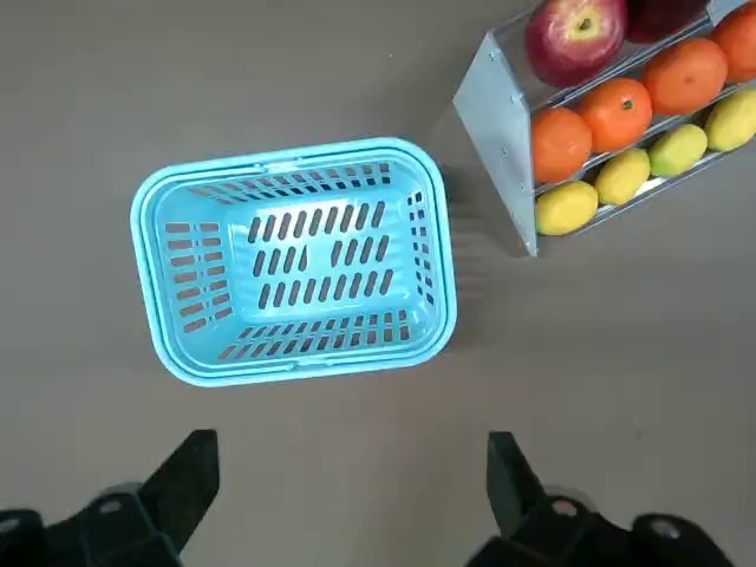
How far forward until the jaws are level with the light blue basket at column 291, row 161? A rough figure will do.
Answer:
Around 0.32 m
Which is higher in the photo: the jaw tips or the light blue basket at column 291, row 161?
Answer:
The light blue basket at column 291, row 161
